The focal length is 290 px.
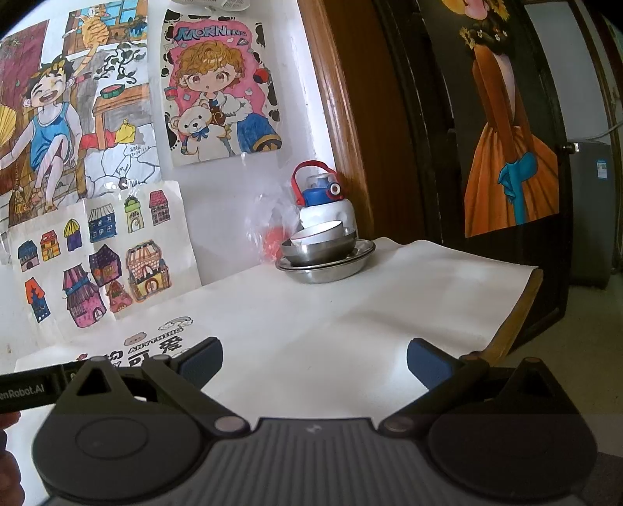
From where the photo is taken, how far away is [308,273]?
0.425m

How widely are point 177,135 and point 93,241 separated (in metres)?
0.257

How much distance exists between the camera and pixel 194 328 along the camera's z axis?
36.4 centimetres

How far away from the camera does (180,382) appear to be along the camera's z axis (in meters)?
0.072

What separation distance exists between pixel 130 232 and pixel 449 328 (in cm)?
52.4

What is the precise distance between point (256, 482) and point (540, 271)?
1.357 ft

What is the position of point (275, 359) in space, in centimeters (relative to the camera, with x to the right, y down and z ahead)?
(-3.7, 8.5, 26.6)

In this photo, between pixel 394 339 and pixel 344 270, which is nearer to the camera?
pixel 394 339

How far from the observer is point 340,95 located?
538 millimetres

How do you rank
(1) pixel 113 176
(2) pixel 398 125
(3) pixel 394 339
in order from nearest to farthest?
(3) pixel 394 339
(1) pixel 113 176
(2) pixel 398 125

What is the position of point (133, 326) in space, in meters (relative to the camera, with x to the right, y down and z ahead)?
(-0.300, 0.093, 0.403)

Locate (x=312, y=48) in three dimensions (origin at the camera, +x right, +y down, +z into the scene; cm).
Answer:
(-0.4, -52.1, 52.9)

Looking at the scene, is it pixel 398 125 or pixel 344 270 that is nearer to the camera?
pixel 344 270

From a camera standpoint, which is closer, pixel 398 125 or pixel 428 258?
pixel 428 258

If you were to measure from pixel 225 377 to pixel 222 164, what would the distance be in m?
0.442

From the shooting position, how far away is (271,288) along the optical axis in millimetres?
458

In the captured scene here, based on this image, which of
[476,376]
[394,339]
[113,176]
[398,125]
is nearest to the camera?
[476,376]

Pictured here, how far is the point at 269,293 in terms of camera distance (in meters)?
0.441

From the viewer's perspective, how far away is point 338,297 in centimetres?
37.6

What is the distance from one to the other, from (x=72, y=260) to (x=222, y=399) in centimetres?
41.1

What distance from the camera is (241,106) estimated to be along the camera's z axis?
53.9cm

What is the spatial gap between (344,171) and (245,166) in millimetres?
217

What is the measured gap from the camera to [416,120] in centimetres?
65.2
